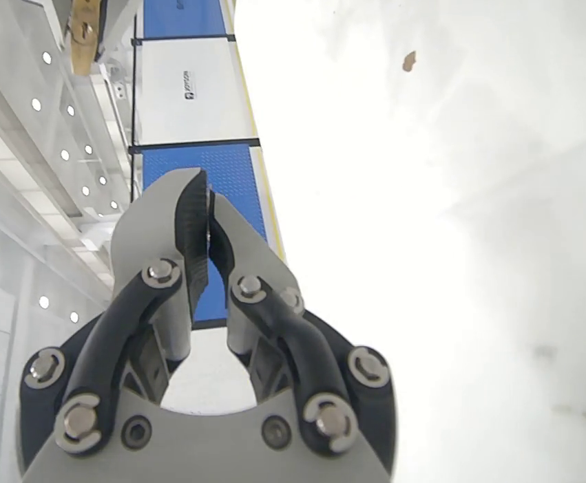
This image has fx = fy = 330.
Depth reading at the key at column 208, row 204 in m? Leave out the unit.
0.119

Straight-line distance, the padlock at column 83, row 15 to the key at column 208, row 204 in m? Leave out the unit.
0.098

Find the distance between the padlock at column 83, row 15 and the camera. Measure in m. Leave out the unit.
0.111

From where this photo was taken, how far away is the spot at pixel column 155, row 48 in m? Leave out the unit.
2.962

